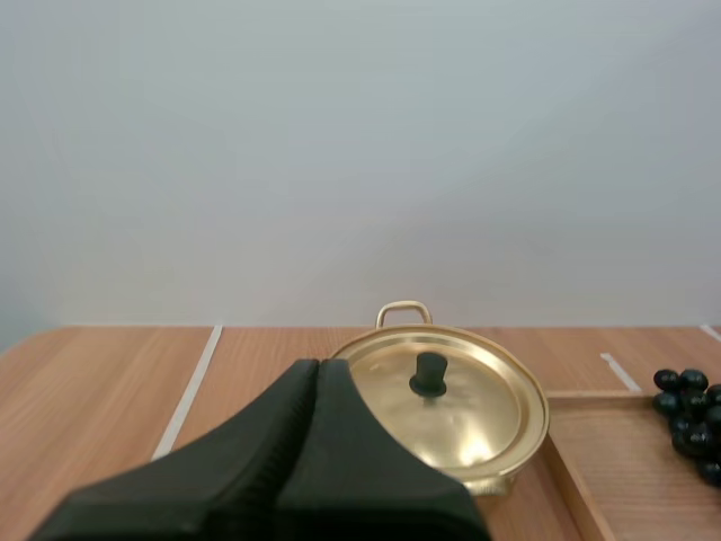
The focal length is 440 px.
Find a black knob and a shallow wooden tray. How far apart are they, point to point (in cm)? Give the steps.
Black knob: pixel (426, 383), depth: about 30.9 cm
Shallow wooden tray: pixel (626, 489), depth: about 32.3 cm
Gap in the image plane: about 17.4 cm
Depth gap = 32.3 - 30.9 = 1.4 cm
Total distance = sqrt(gap in the image plane^2 + depth gap^2) = sqrt(17.4^2 + 1.4^2) = 17.5 cm
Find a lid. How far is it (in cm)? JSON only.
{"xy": [448, 393], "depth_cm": 31.3}
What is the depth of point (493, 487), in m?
0.228
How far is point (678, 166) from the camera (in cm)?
46.3
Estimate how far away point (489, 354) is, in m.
0.363
